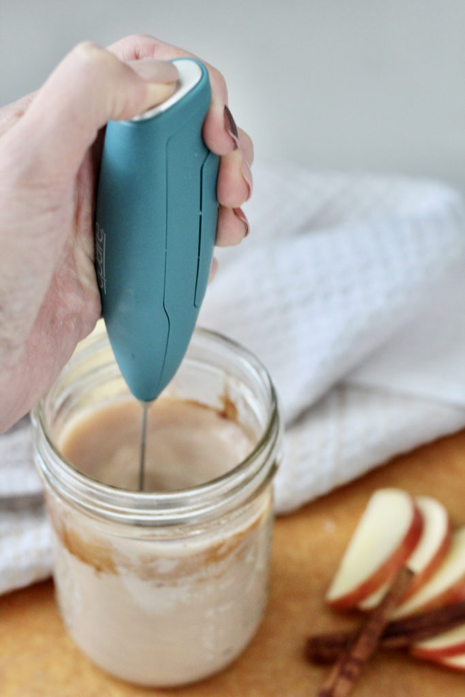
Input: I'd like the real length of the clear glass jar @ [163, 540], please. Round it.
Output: 0.13 meters
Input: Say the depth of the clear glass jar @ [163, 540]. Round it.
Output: 0.46 meters
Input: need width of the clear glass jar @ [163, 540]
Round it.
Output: 0.08 meters
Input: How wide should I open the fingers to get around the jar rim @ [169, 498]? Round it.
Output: 0.08 meters
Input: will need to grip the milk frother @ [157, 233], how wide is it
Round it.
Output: 0.04 meters
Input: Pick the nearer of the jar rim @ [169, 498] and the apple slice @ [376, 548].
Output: The jar rim
